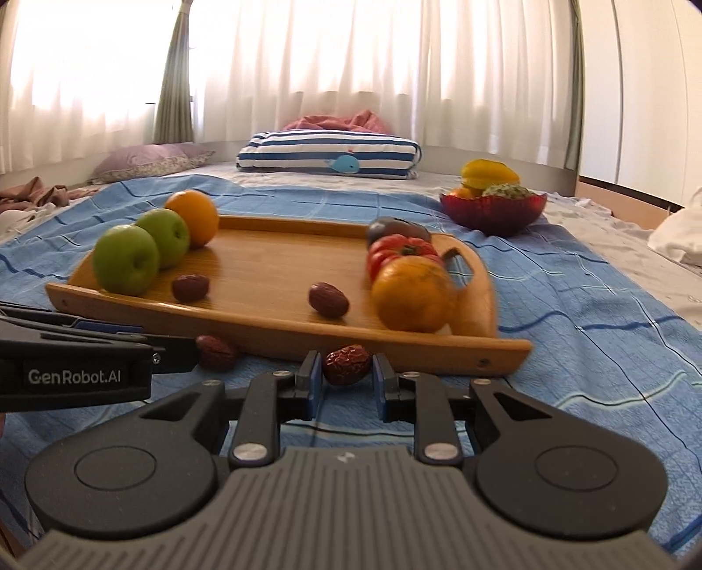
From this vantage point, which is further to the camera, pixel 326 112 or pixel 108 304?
pixel 326 112

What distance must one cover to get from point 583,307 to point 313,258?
0.925 feet

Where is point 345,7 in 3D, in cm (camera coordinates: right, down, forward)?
(-0.7, -147.6, 132.5)

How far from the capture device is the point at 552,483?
0.135ft

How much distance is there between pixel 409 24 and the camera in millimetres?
1316

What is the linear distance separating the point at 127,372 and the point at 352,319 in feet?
0.515

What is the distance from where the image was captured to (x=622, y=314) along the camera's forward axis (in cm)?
24.6

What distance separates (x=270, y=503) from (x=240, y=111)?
1.956 meters

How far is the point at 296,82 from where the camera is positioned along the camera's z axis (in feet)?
5.084

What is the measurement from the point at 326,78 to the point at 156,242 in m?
1.661

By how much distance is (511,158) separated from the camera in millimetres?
1528

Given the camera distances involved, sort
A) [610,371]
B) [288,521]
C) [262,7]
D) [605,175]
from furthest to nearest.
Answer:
1. [262,7]
2. [605,175]
3. [610,371]
4. [288,521]

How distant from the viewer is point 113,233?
0.208m

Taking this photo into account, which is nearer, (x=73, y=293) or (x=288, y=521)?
(x=288, y=521)

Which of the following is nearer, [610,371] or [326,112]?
[610,371]

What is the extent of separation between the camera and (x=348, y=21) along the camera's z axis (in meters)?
1.364

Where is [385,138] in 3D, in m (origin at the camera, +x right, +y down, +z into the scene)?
(0.142, -0.519, 1.129)

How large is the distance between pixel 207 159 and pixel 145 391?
1.926 meters

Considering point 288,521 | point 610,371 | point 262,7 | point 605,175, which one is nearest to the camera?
point 288,521

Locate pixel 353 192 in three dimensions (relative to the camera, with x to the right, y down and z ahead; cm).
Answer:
(1.3, -18.2, 67.0)

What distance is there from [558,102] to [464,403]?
1.980m

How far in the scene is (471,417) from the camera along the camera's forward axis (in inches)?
3.29

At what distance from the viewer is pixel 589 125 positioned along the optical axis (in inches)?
45.28
